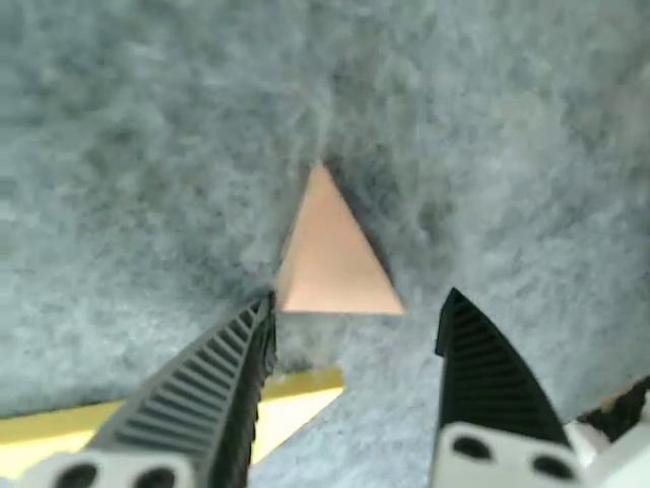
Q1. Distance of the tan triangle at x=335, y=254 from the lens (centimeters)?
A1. 12.5 cm

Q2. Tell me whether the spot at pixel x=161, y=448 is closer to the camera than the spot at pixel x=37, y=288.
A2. yes

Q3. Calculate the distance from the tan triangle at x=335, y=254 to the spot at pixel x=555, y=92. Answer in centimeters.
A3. 7.3 cm

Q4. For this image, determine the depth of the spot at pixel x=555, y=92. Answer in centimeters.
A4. 12.3 cm

